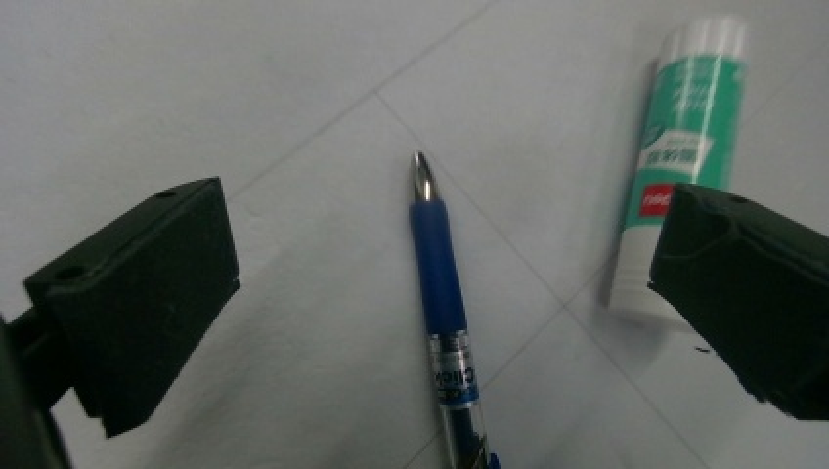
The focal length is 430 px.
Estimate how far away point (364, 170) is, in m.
0.13
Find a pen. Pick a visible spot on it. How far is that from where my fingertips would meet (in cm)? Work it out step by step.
Where the fingertips would meet: pixel (433, 216), depth: about 10.8 cm
Pen: pixel (452, 376), depth: about 11.6 cm
Forward = object depth - fingertip depth = 11.6 - 10.8 = 0.8 cm
Right of the fingertips: about 0.6 cm
Down from the fingertips: about 4.3 cm
Straight-line distance = sqrt(forward^2 + right^2 + down^2) = sqrt(0.8^2 + 0.6^2 + 4.3^2) = 4.4 cm
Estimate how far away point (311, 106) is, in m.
0.14
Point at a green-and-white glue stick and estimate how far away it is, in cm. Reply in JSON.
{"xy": [689, 131], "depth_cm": 12.3}
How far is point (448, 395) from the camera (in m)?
0.12
